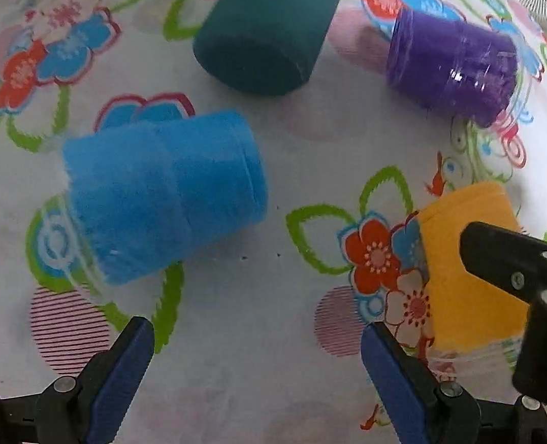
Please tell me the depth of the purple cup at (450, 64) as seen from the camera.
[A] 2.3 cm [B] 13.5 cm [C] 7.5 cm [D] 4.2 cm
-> B
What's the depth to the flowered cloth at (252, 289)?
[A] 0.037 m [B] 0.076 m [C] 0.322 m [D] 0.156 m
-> D
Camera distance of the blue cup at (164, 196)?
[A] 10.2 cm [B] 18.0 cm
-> A
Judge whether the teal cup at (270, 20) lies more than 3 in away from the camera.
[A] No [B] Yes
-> B
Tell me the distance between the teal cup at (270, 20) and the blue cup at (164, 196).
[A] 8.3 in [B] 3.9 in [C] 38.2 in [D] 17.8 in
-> B
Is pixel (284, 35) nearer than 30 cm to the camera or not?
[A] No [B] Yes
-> B
